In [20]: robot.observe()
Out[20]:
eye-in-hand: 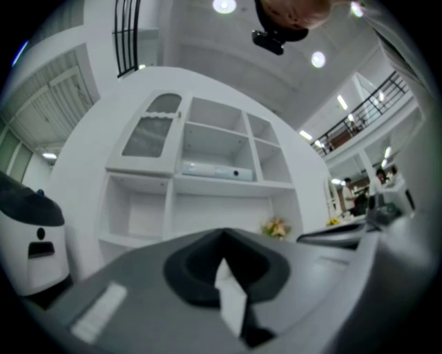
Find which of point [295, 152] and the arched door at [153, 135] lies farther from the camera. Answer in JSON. {"value": "point [295, 152]"}
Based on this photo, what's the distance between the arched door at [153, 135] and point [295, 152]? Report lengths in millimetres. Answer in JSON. {"value_mm": 1634}
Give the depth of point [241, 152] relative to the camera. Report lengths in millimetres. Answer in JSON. {"value_mm": 687}
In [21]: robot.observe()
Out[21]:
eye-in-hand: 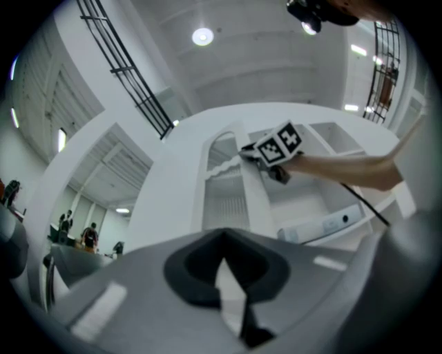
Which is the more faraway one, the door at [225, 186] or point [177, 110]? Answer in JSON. {"value": "point [177, 110]"}
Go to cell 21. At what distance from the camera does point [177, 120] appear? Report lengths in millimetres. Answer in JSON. {"value_mm": 3867}
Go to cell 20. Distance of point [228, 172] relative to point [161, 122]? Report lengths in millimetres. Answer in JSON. {"value_mm": 415}
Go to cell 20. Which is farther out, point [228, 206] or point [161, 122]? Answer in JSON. {"value": "point [228, 206]"}
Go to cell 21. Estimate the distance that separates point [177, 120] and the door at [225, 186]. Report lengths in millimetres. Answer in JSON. {"value_mm": 4597}
